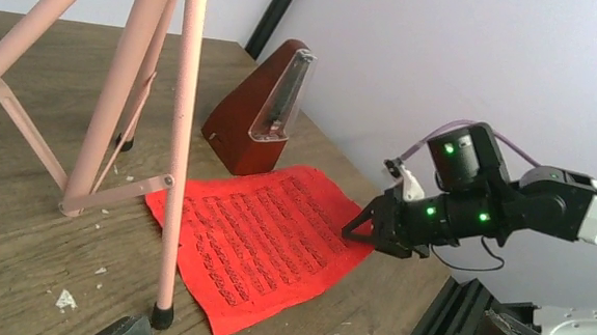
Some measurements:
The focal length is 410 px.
(1) How wide must the gripper open to fit around the metronome near (247,130)? Answer in inches. Tell me briefly.
Solution: Looks like 4.0 inches.
(2) How long is the metronome near (247,130) in reality? Answer in inches. Tell me briefly.
Solution: Probably 7.4 inches.
